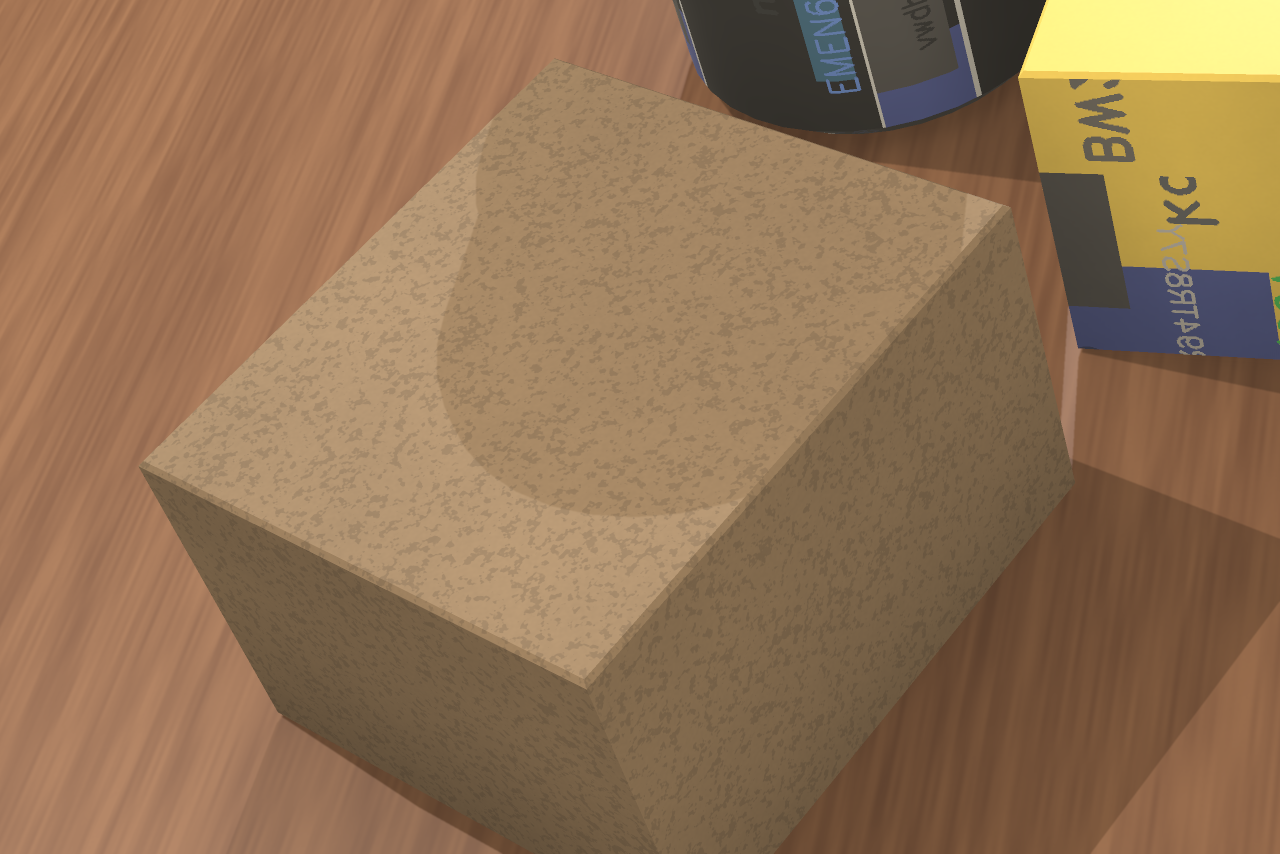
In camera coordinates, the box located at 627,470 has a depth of 40.8 centimetres.
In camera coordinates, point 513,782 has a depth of 42.7 centimetres.
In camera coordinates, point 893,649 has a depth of 44.0 centimetres.
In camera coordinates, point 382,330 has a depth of 44.2 centimetres.
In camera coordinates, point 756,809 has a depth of 42.5 centimetres.
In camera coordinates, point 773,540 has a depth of 40.5 centimetres.
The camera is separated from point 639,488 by 40.4 centimetres.
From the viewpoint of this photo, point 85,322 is 56.4 centimetres away.
